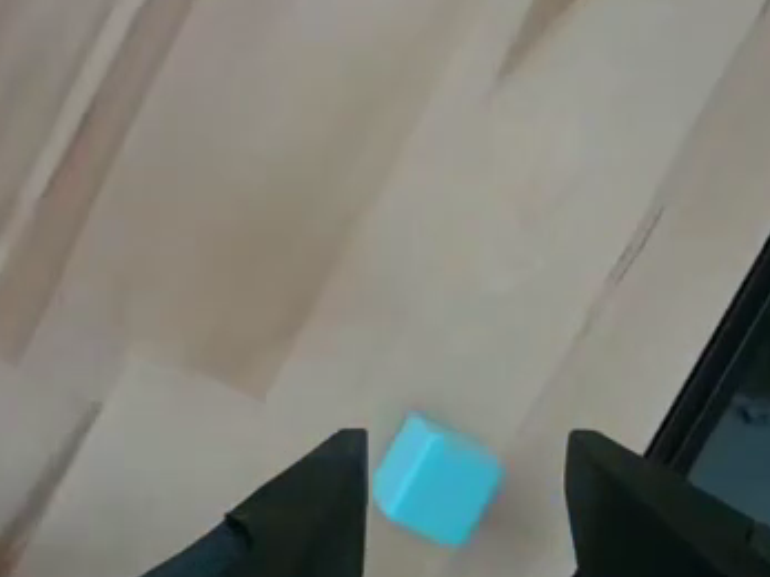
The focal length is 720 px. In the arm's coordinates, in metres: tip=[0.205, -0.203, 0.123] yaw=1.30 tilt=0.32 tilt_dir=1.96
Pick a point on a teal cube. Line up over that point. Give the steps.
Teal cube: at (436, 482)
Spot straight below the gripper: (338, 334)
Gap right in the image ~ 0.031 m
Gap up in the image ~ -0.052 m
Image right, in the arm's axes = (cos(yaw), sin(yaw)) = (cos(1.30), sin(1.30)) = (0.267, 0.964)
Image up, in the arm's axes = (-sin(yaw), cos(yaw)) = (-0.964, 0.267)
Move = gap right * image right + gap up * image up = 0.031 * (0.267, 0.964) + (-0.052) * (-0.964, 0.267) = (0.058, 0.016) m
New position = tip + move = (0.205, -0.203) + (0.058, 0.016) = (0.263, -0.187) m
Distance to move = sqrt(0.058**2 + 0.016**2) = 0.060 m
Lined up before moving (within 0.02 m)? 0.060 >= 0.02, so no
